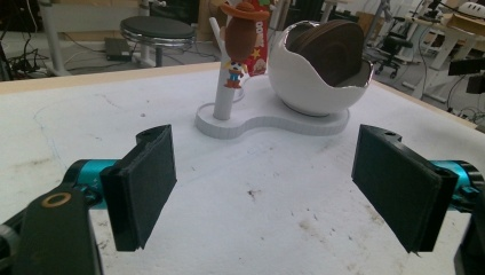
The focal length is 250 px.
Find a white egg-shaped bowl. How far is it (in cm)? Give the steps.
Location: (317, 100)
Endpoints: (276, 44), (354, 102)
Size in pixels = √((354 − 276)² + (102 − 44)²) = 97 px
Physical size ≈ 12.2 cm
Distance from the camera = focal length × physical size / size in pixels = 250 × 12.2 / 97 = 31.4 cm
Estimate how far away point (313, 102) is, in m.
0.307
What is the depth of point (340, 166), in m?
0.281
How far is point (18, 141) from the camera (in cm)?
21.5
